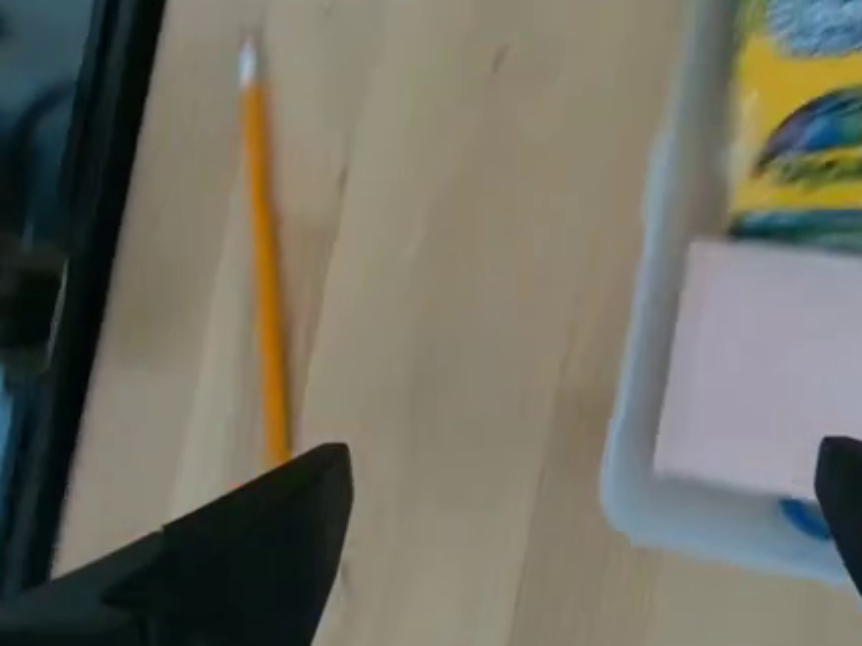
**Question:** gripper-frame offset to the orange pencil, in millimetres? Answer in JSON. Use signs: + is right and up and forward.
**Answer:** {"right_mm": -121, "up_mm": 77, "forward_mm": 187}

